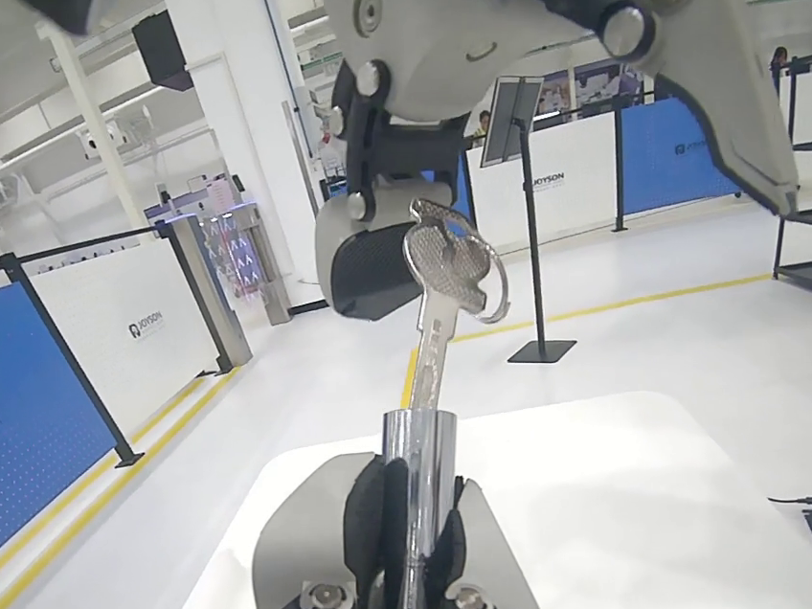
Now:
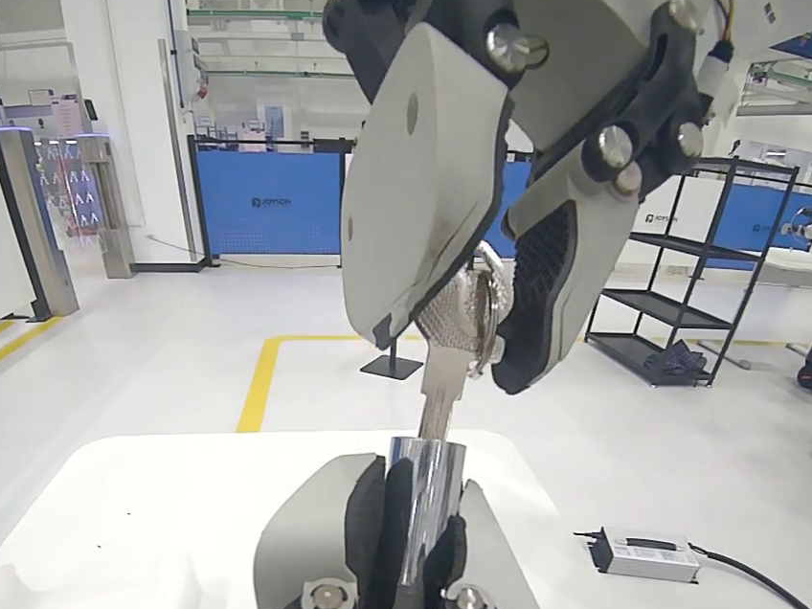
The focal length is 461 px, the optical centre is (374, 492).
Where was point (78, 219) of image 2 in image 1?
[242, 280]
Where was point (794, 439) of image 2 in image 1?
out of view
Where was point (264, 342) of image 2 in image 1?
[410, 352]
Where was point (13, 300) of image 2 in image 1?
[203, 359]
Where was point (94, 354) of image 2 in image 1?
[268, 392]
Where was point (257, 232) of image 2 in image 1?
hidden
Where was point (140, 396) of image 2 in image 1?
[308, 421]
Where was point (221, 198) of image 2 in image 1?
hidden
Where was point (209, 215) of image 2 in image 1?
hidden
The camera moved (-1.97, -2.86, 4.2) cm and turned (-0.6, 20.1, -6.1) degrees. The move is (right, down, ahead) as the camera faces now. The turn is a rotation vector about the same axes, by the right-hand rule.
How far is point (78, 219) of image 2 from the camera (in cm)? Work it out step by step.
In image 1: (242, 280)
Lens distortion: too large to triangulate
Depth ≈ 391.6 cm
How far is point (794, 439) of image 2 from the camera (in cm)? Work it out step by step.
In image 1: out of view, so can't triangulate
Depth ≈ 202.1 cm
